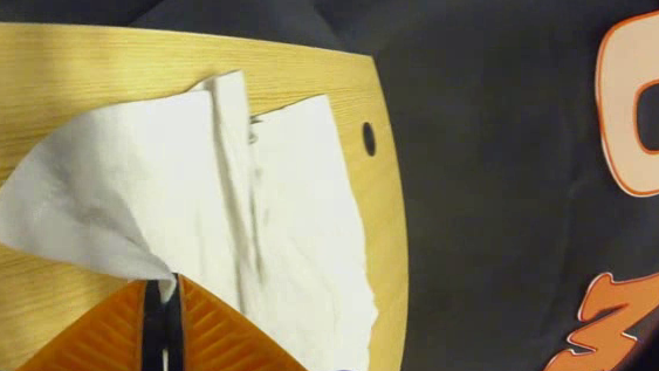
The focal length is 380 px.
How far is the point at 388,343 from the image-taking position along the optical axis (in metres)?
0.695

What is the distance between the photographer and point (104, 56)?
7.33 inches

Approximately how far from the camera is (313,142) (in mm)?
416

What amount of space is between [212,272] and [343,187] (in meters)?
0.253

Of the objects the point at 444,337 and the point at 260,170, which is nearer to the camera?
the point at 260,170

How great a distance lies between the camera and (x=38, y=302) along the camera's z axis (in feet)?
0.468

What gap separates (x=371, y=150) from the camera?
605 mm

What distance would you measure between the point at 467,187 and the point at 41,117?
0.686m

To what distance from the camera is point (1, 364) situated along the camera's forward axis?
0.118 meters

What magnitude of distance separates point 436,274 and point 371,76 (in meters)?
0.476

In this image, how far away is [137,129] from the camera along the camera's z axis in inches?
7.97

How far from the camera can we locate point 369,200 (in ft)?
1.895

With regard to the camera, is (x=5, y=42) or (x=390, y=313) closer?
(x=5, y=42)

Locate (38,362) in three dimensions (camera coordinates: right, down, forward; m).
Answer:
(-0.066, 0.059, 0.067)

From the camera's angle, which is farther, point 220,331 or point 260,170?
point 260,170

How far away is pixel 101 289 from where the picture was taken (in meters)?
0.179

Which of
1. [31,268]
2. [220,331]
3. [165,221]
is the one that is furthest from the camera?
[165,221]

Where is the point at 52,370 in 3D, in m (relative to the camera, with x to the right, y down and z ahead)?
(-0.061, 0.059, 0.066)

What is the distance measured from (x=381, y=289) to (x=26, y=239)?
0.568 meters

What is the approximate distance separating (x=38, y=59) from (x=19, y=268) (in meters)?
0.134

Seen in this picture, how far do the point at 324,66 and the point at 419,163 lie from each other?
1.082 feet

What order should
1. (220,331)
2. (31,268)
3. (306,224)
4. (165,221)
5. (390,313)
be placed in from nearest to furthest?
(220,331), (31,268), (165,221), (306,224), (390,313)

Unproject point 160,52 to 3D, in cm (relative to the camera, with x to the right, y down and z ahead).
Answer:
(-11.6, -10.8, 22.9)
